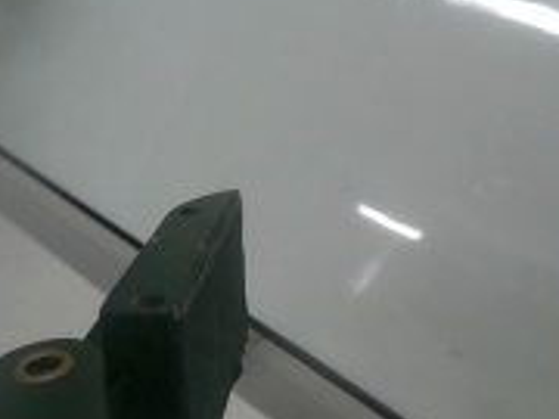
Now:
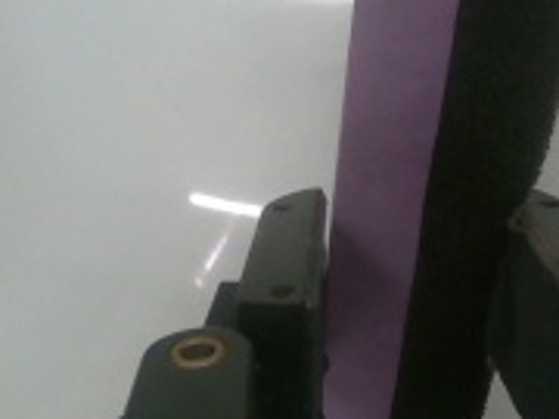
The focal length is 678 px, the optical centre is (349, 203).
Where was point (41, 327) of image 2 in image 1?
out of view
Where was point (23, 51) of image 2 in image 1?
out of view
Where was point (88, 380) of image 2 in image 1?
out of view
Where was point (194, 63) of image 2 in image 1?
out of view
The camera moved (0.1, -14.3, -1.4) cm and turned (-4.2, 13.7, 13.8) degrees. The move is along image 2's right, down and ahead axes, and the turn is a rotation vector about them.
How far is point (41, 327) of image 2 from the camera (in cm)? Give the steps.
In image 1: out of view, so can't triangulate
Depth by eye ≈ 19.9 cm
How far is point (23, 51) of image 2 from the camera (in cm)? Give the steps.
In image 1: out of view, so can't triangulate
Depth by eye ≈ 19.9 cm
